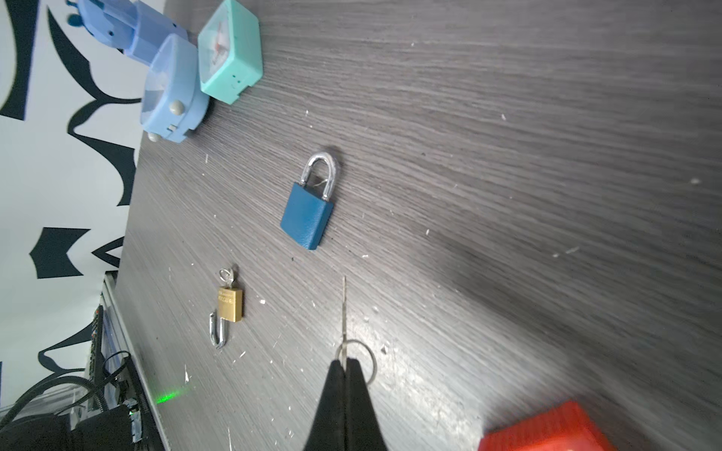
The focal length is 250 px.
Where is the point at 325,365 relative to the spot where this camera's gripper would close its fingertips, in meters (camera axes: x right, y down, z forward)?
(-0.013, 0.041, 0.086)

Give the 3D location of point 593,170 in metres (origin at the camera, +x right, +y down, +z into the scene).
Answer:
(0.101, -0.022, 0.103)

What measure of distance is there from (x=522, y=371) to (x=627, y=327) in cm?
4.1

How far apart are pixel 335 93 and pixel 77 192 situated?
0.55 meters

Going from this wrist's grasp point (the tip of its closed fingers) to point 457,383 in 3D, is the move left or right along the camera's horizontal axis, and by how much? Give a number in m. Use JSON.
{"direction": "right", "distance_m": 0.058}

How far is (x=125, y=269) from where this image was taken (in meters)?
0.46

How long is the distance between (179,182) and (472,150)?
1.159 feet

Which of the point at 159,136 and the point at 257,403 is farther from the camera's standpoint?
the point at 159,136

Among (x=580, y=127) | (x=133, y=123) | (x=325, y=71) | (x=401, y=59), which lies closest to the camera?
(x=580, y=127)

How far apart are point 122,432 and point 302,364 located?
0.34 m

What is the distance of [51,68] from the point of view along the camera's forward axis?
1.260ft

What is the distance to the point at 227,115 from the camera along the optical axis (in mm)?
272

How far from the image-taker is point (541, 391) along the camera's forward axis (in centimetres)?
11.0

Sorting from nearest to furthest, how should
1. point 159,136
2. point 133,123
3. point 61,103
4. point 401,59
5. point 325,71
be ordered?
point 401,59 → point 325,71 → point 159,136 → point 61,103 → point 133,123

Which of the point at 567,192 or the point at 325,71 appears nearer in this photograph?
the point at 567,192

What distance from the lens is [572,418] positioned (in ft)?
0.31

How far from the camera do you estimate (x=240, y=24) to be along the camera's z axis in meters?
0.23

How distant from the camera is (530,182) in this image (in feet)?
0.38

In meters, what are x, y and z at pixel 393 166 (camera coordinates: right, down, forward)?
(0.029, -0.035, 0.155)

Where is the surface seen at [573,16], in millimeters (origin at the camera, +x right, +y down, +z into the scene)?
(98, -85, 109)

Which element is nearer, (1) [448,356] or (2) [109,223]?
(1) [448,356]

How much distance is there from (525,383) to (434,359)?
0.133ft

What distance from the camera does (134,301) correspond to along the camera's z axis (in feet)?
1.40

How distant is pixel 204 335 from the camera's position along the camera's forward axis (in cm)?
28.3

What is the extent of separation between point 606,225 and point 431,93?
0.10m

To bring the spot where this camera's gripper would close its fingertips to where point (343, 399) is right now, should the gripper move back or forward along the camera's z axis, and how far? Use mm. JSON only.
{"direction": "back", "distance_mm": 21}

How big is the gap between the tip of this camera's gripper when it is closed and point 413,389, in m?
0.07
